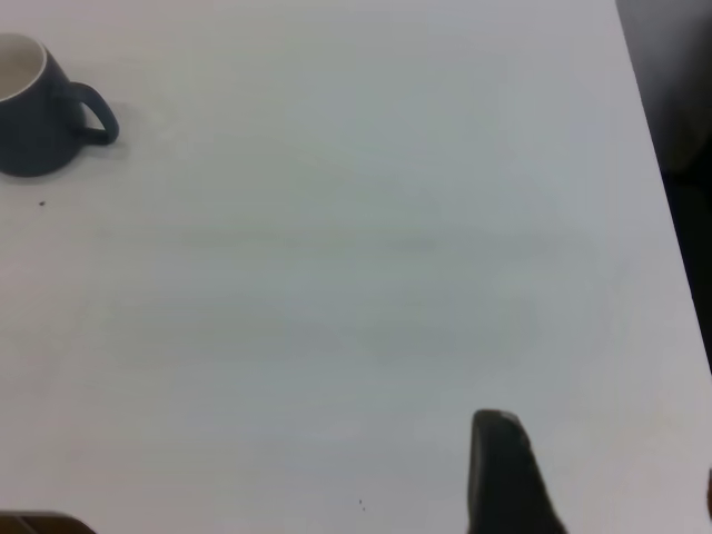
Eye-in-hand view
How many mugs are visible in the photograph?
There is one mug visible in the photograph.

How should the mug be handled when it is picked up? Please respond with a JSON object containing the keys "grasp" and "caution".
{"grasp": "Grip the mug securely by its handle or around its body.", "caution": "Keep it upright in case it contains liquid, and set it down gently."}

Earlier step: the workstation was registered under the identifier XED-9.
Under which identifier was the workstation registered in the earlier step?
The workstation was registered under the identifier XED-9.

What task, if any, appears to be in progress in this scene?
No definite task can be identified, although the scene may precede the handling of an item on the table.

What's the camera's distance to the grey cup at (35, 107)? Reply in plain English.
Depth: 20.2 inches.

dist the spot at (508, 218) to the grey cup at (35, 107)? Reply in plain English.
It's about 15.0 inches.

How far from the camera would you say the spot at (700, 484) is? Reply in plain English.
I'd say 18.2 inches.

